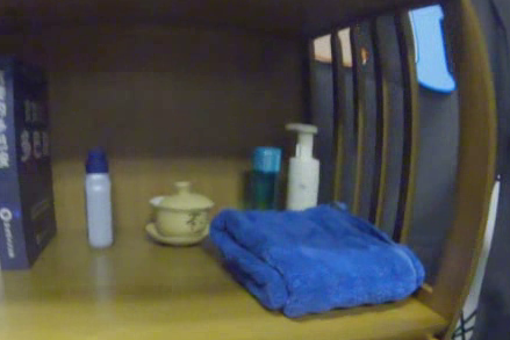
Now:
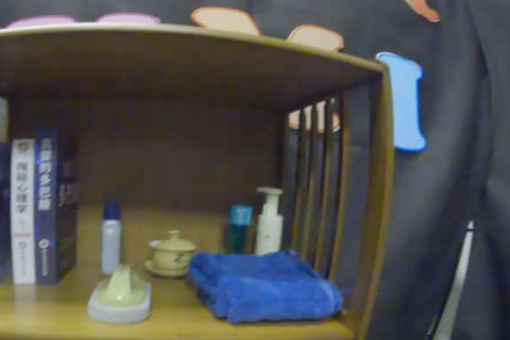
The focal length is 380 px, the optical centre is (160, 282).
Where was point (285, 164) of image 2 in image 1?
[315, 102]
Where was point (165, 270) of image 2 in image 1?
[175, 237]
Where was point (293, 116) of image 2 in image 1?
[320, 44]
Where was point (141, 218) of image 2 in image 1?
[136, 170]
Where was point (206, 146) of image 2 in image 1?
[211, 78]
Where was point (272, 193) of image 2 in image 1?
[306, 131]
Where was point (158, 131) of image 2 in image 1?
[149, 61]
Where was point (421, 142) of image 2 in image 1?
[448, 83]
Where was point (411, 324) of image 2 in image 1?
hidden
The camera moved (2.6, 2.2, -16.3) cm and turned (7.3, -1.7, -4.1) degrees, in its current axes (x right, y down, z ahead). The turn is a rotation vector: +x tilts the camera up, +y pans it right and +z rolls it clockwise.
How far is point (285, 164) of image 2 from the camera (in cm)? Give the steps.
Match in image 1: (315, 102)
Lens distortion: too large to triangulate
Depth ≈ 68.4 cm
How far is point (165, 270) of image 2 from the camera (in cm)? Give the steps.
Match in image 1: (175, 237)
Lens distortion: too large to triangulate
Depth ≈ 63.5 cm
